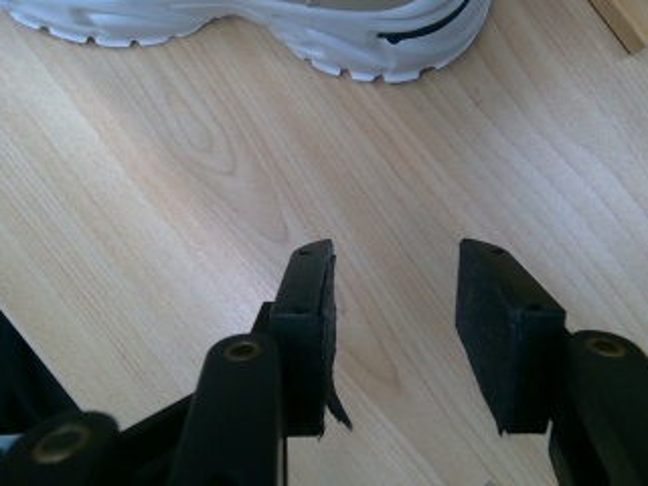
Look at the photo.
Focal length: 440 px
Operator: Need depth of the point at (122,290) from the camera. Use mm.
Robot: 199 mm
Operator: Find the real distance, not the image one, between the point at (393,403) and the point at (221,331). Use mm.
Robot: 82 mm
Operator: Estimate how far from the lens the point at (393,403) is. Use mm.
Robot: 190 mm
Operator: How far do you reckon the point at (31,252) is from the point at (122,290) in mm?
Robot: 43 mm
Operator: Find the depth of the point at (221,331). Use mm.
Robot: 196 mm
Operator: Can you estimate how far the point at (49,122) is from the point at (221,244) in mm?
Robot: 91 mm
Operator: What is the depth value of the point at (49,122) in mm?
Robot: 199 mm
